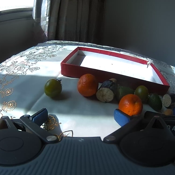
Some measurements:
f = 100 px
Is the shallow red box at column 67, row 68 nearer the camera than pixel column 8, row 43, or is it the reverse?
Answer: shallow red box at column 67, row 68
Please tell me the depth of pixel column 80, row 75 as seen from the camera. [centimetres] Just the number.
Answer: 23.7
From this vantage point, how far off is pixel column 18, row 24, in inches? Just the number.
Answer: 20.4
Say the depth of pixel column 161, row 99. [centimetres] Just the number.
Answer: 21.9
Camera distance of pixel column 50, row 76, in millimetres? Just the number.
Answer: 241
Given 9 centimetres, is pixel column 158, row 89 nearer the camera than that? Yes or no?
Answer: no
